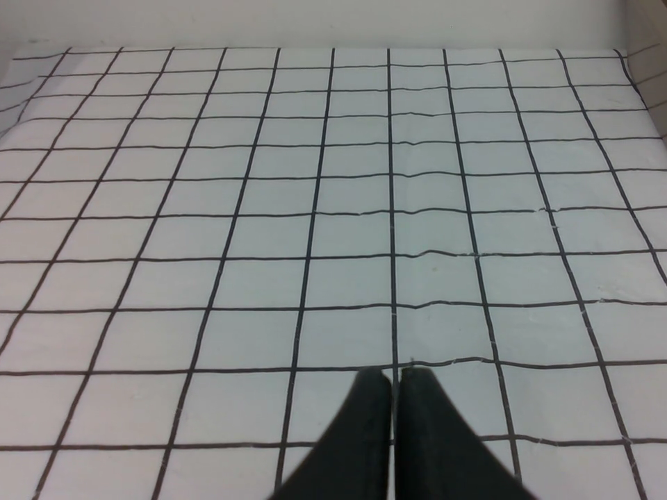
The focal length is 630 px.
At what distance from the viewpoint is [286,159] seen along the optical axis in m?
0.401

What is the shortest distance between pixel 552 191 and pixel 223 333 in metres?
0.203

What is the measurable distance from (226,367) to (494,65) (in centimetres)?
32.4

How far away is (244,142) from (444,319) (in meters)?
0.197

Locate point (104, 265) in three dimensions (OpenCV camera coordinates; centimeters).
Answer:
(-11.8, 0.8, 33.6)

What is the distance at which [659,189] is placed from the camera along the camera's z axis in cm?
35.3

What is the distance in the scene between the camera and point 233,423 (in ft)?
0.847

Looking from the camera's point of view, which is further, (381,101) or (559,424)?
(381,101)

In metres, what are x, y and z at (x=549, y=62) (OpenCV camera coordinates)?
(0.166, -0.145, 0.476)

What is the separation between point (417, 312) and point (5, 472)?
0.590ft

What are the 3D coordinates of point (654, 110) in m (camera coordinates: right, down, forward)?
(0.206, -0.090, 0.393)

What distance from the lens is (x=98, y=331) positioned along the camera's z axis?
0.301m

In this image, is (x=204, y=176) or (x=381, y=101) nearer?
(x=204, y=176)

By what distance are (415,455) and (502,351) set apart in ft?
0.651

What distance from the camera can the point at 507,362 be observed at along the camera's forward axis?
27.0cm

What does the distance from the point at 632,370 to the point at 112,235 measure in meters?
0.272

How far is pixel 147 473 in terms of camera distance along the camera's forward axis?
0.245m

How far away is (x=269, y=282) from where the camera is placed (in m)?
0.319

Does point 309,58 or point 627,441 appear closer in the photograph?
point 627,441

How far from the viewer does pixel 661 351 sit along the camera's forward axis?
0.267m

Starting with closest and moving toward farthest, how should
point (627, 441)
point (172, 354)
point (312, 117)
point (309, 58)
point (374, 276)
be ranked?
1. point (627, 441)
2. point (172, 354)
3. point (374, 276)
4. point (312, 117)
5. point (309, 58)

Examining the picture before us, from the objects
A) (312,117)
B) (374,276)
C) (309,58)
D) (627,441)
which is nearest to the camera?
(627,441)

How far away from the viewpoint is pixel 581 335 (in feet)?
0.909
